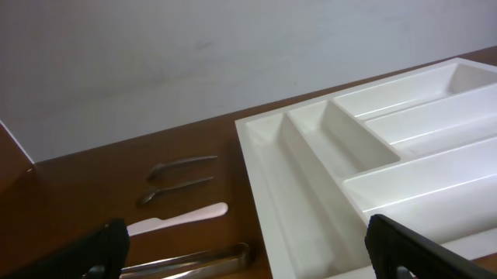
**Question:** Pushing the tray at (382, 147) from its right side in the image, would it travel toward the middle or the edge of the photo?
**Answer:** the middle

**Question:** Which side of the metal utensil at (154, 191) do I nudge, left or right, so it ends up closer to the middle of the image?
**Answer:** left

